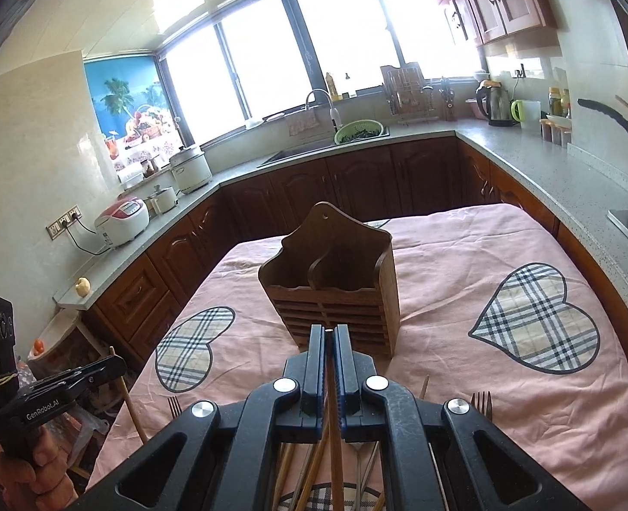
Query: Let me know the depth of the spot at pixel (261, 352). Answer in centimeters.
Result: About 38.1 centimeters.
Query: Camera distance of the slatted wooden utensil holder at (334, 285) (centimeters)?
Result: 30.3 centimeters from the camera.
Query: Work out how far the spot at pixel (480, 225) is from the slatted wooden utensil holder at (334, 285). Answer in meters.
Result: Roughly 0.369 meters in a straight line.
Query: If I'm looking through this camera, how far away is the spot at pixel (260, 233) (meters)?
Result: It's roughly 1.811 meters from the lens.
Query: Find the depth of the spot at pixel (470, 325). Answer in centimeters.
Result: Roughly 29.8 centimeters from the viewpoint.
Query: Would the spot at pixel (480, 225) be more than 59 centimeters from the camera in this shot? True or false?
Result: False.
